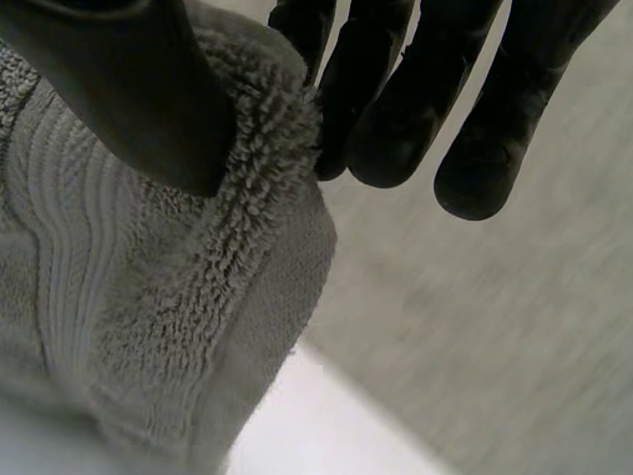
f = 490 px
Tell me how far into the scene the spot at (429, 322) sits, measured from the camera. (in centimeters) Close to 66.1 cm.
Estimate how far from the lens the spot at (577, 286) is. (in centimeters) It's 60.5 cm away.
Report the depth value at the spot at (531, 291). (in centimeters) Close to 62.1 cm.
